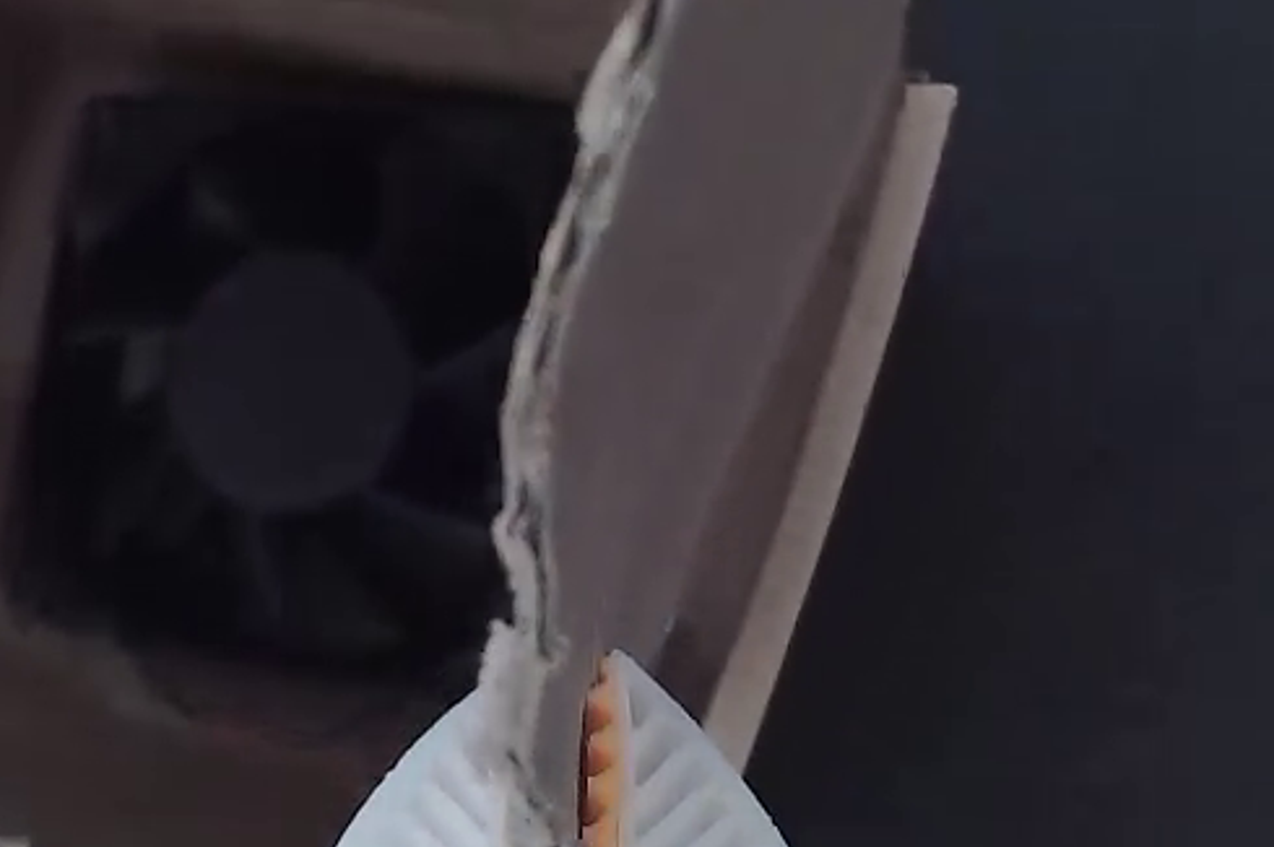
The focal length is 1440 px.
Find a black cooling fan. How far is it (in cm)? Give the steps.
Pixel: (287, 380)
Opposite edges: (241, 655), (327, 100)
Size in pixels = sqrt((327 - 241)**2 + (655 - 100)**2) = 562 px
True size ~ 9.6 cm
Depth = focal length * true size / size in pixels = 1440 * 9.6 / 562 = 24.6 cm
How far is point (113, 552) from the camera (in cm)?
24.3
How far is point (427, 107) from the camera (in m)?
0.225
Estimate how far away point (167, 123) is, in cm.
23.3
